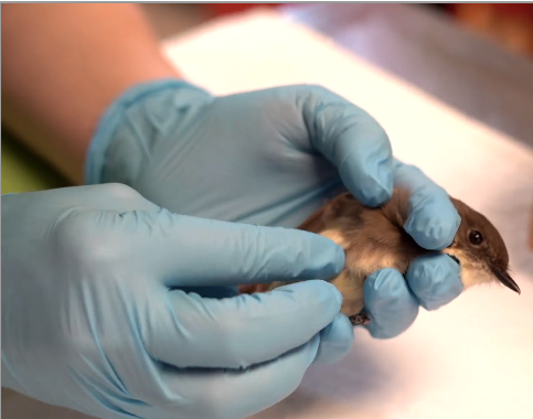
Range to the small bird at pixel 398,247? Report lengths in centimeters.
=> 25.2 cm
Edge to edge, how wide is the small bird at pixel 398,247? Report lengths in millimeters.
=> 40 mm
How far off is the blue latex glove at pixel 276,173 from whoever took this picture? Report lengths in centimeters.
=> 27.7 cm
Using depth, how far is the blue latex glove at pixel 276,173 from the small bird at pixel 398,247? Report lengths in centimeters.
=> 4.8 cm
